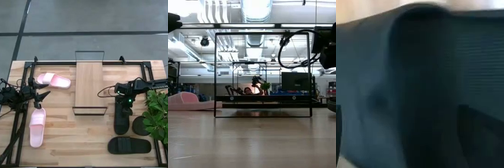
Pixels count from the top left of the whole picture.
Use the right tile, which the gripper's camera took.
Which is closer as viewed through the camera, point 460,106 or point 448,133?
point 460,106

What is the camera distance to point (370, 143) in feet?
0.436

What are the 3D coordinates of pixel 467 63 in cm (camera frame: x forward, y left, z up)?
(14.7, -2.6, 1.2)

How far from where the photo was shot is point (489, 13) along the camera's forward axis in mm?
135

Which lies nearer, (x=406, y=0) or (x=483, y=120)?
(x=483, y=120)

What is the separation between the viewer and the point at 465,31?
0.470 ft

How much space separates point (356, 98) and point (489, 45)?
77 millimetres

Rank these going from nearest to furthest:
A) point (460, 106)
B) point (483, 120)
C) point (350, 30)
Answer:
1. point (483, 120)
2. point (460, 106)
3. point (350, 30)

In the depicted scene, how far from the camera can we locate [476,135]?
93mm

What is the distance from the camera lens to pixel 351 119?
5.54 inches

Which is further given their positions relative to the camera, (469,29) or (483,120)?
(469,29)

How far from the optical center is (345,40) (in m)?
0.135

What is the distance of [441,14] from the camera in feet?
0.459

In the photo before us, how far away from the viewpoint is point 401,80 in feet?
0.505

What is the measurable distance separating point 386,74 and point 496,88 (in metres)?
0.063

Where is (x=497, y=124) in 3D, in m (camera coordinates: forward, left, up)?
(0.090, -0.026, -0.013)

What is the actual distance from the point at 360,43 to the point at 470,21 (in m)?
0.061

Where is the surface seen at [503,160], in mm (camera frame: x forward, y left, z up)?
(79, -24, -22)

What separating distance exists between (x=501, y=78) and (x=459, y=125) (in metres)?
0.046

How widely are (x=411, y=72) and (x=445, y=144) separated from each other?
49mm

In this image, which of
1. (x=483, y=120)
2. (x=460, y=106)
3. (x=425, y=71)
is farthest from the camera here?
(x=425, y=71)

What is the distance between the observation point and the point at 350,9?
7.30 inches

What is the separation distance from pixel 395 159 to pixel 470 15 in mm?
84
